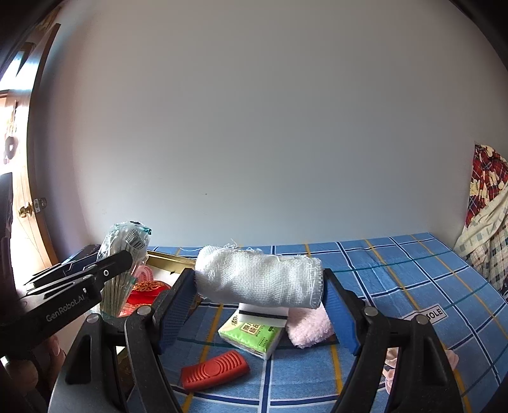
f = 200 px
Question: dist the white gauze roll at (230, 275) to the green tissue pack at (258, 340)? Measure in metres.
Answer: 0.136 m.

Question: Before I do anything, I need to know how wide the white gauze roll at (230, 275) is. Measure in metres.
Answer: 0.031 m.

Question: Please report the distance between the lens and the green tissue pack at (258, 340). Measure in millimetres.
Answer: 190 mm.

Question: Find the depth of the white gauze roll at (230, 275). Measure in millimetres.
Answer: 106 mm.

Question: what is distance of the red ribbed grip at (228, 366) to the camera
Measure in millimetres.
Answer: 166 mm.

